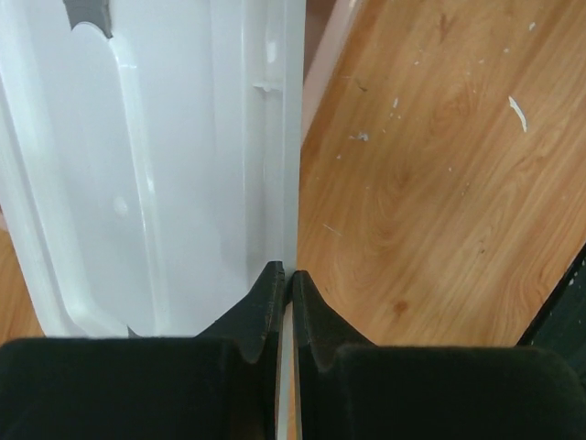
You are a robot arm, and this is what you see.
Question: Say how far the point at (265, 80) is from the point at (94, 258). In cm, please. A rough figure will do. Answer in a sentence.
Answer: Taking depth into account, the point at (265, 80) and the point at (94, 258) are 12 cm apart.

Question: Say how far the point at (23, 348) is from the point at (86, 211). In cm, please. A rough figure will do. Answer in a sentence.
Answer: Taking depth into account, the point at (23, 348) and the point at (86, 211) are 15 cm apart.

Question: Say how far the point at (482, 279) is from the point at (278, 291). In cm, please. A rough figure will do. Answer in a sentence.
Answer: Taking depth into account, the point at (482, 279) and the point at (278, 291) are 33 cm apart.

